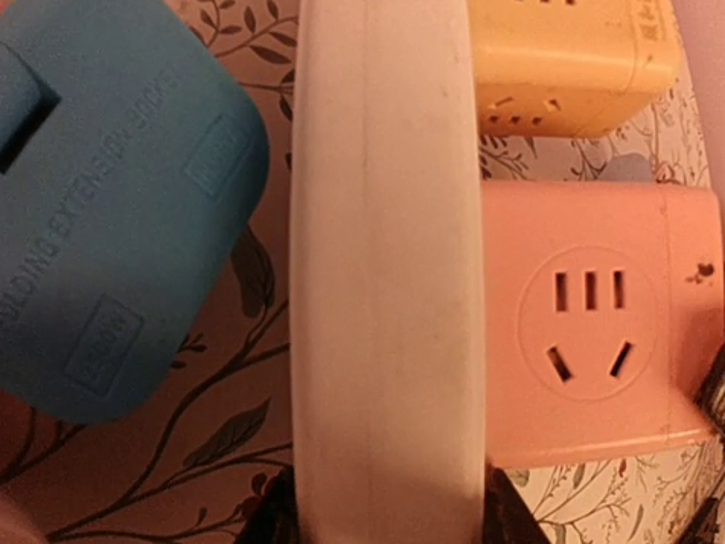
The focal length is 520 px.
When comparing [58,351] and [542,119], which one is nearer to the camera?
[58,351]

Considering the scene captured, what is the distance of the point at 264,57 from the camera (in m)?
0.142

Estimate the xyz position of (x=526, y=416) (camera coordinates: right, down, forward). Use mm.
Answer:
(31, 28, 93)

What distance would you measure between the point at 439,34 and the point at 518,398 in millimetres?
67

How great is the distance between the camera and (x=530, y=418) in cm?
9.3

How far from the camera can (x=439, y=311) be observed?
7.6 cm

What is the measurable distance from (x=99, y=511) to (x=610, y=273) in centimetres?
12.6

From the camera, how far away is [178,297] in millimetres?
82

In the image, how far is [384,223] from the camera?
3.03 inches

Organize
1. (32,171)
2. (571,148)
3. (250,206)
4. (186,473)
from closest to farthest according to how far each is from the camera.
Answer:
(32,171) < (250,206) < (186,473) < (571,148)

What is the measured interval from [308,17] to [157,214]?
4.1cm

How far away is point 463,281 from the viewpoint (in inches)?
3.00

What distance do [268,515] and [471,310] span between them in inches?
1.85

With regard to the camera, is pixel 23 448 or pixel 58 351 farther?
pixel 23 448

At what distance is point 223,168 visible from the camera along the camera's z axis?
0.087m

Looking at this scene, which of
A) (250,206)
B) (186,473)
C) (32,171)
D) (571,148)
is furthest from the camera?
(571,148)

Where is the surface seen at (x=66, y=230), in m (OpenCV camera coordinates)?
(-0.043, -0.005, 0.067)

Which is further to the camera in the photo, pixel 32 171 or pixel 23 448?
pixel 23 448

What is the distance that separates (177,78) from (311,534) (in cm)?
7.7

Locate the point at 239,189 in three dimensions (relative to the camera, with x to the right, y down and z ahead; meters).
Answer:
(-0.022, -0.014, 0.090)

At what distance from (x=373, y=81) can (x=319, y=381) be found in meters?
0.047

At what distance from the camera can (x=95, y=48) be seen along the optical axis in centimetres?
6.7

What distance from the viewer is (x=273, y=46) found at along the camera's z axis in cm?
14.4
